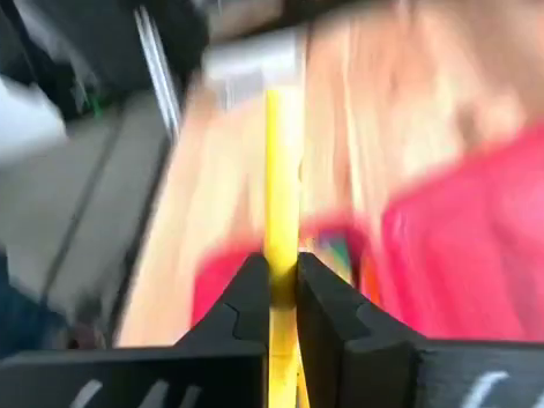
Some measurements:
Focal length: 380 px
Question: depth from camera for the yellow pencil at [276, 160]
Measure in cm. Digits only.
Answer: 9.3

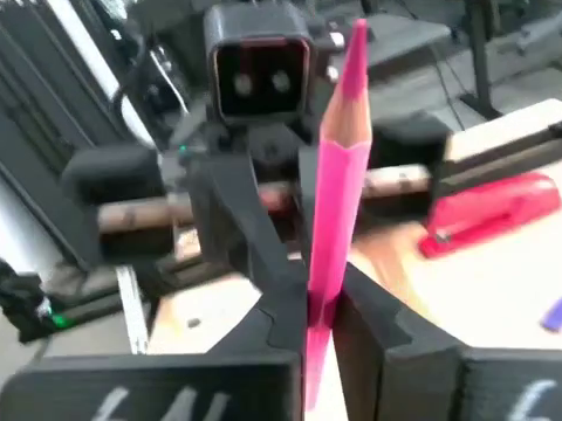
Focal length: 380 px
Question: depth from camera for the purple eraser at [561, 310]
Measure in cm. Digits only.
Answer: 35.7

